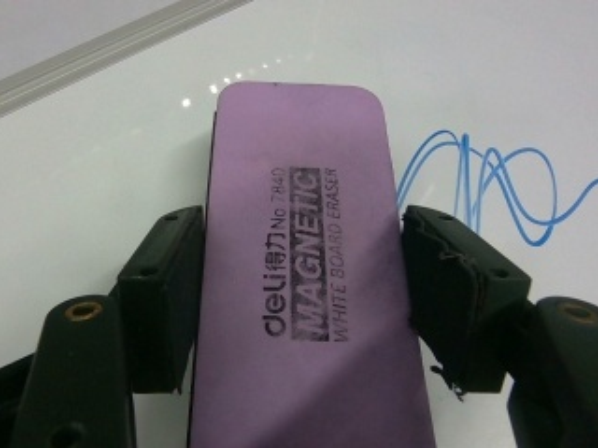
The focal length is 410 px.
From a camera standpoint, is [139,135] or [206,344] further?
[139,135]

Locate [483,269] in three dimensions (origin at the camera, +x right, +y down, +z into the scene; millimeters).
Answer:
(31, 8, 71)

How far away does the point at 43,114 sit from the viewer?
0.151 m

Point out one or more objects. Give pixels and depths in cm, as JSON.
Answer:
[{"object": "purple eraser", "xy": [299, 271], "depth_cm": 8.8}]

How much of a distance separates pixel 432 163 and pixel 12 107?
0.540ft

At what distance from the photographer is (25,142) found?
145 millimetres

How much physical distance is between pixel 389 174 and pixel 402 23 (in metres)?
0.118

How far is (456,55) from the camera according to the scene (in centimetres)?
18.0

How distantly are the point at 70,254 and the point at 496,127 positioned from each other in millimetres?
162

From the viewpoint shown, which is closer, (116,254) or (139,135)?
(116,254)

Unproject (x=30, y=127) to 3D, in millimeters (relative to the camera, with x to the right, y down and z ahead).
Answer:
(-104, -37, 148)

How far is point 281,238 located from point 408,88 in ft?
0.357

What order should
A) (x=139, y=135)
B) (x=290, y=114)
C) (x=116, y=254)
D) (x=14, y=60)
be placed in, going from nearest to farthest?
(x=290, y=114) → (x=116, y=254) → (x=139, y=135) → (x=14, y=60)

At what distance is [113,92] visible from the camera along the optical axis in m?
0.158

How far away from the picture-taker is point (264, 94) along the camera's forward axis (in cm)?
11.1

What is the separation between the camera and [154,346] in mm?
69

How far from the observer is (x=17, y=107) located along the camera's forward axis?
0.152 meters

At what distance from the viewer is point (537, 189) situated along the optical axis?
15.1 cm
